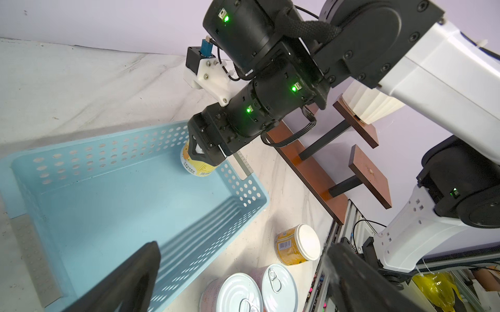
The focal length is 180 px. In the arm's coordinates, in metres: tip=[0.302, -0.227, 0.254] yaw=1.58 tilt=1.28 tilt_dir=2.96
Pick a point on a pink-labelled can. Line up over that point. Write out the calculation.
Pink-labelled can: pixel (231, 294)
Spot straight below the gripper: (169, 292)
Gap right in the picture ≈ 0.089 m
Gap up in the picture ≈ 0.005 m
Picture right, in the arm's axes = (cos(yaw), sin(yaw)) = (cos(1.58), sin(1.58)) = (-0.009, 1.000)
Picture up, in the arm's axes = (-sin(yaw), cos(yaw)) = (-1.000, -0.009)
Move = gap right × picture right + gap up × picture up = 0.089 × (-0.009, 1.000) + 0.005 × (-1.000, -0.009) = (-0.006, 0.089) m
Target = tip + move = (0.302, -0.227) + (-0.006, 0.089) = (0.296, -0.138) m
Distance to move = √((-0.006)² + 0.089²) = 0.089 m
Lined up to begin with (within 0.02 m)? 0.089 ≥ 0.02, so no
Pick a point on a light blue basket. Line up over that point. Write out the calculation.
Light blue basket: pixel (106, 193)
Spot straight below the gripper: (169, 292)
Gap right in the picture ≈ -0.113 m
Gap up in the picture ≈ 0.118 m
Picture right, in the arm's axes = (cos(yaw), sin(yaw)) = (cos(1.58), sin(1.58)) = (-0.009, 1.000)
Picture up, in the arm's axes = (-sin(yaw), cos(yaw)) = (-1.000, -0.009)
Move = gap right × picture right + gap up × picture up = -0.113 × (-0.009, 1.000) + 0.118 × (-1.000, -0.009) = (-0.117, -0.114) m
Target = tip + move = (0.302, -0.227) + (-0.117, -0.114) = (0.185, -0.341) m
Distance to move = √((-0.117)² + (-0.114)²) = 0.163 m
Lined up to begin with (within 0.02 m)? 0.163 ≥ 0.02, so no
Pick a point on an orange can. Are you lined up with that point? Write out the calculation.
Orange can: pixel (297, 247)
Spot straight below the gripper: (169, 292)
Gap right in the picture ≈ 0.231 m
Gap up in the picture ≈ 0.083 m
Picture right, in the arm's axes = (cos(yaw), sin(yaw)) = (cos(1.58), sin(1.58)) = (-0.009, 1.000)
Picture up, in the arm's axes = (-sin(yaw), cos(yaw)) = (-1.000, -0.009)
Move = gap right × picture right + gap up × picture up = 0.231 × (-0.009, 1.000) + 0.083 × (-1.000, -0.009) = (-0.085, 0.230) m
Target = tip + move = (0.302, -0.227) + (-0.085, 0.230) = (0.217, 0.003) m
Distance to move = √((-0.085)² + 0.230²) = 0.245 m
Lined up (within 0.02 m)? 0.245 ≥ 0.02, so no
